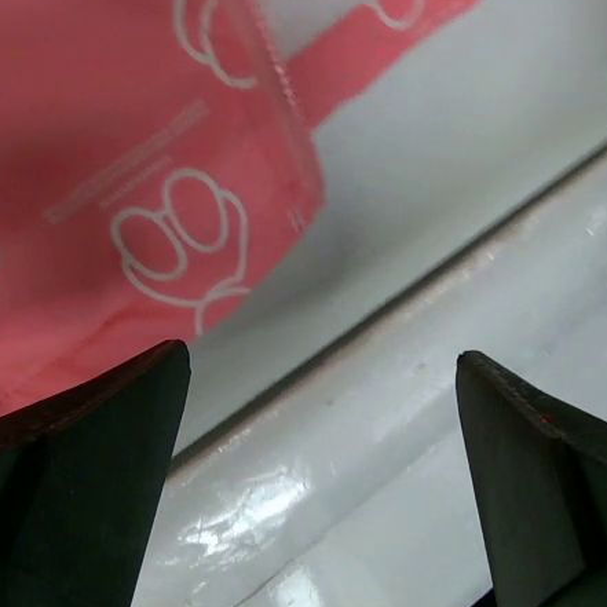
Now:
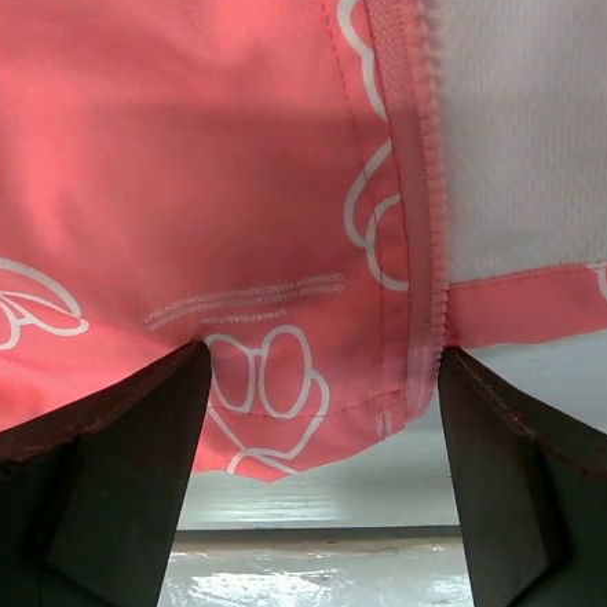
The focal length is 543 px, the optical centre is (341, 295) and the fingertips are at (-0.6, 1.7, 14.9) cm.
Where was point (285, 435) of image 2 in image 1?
[227, 261]
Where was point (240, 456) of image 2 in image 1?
[199, 311]
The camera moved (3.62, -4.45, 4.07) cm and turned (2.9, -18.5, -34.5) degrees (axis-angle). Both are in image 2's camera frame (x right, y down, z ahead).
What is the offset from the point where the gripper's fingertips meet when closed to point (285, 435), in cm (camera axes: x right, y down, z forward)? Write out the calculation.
In image 1: (227, 261)
Lens distortion: small
Corrected for the turn = (227, 261) rotated by (-2.9, 18.5, 34.5) degrees = (425, 281)
Disparity in y = 281 - 435 = -154 px
Pixels from centre = 281 - 295 = -14 px
Depth = (focal length * move down - pixels from centre * move ahead) / disparity = (543 * (-4.45) - (-14) * 4.07) / (-154) = (-2416.35 - (-56.98)) / (-154) = -2359.37 / (-154) = 15.3 cm
Right of the camera = (x - centre x) * depth / focal length = (285 - 341) * 15.3 / 543 = -1.6 cm
Down from the camera = (y - centre y) * depth / focal length = (435 - 295) * 15.3 / 543 = 3.9 cm
From the fingertips = (right, down, depth) - fingertips = (-1.6, 3.9, 15.3) - (-0.6, 1.7, 14.9) = (-1.0, 2.2, 0.4) cm
Between the fingers? maybe
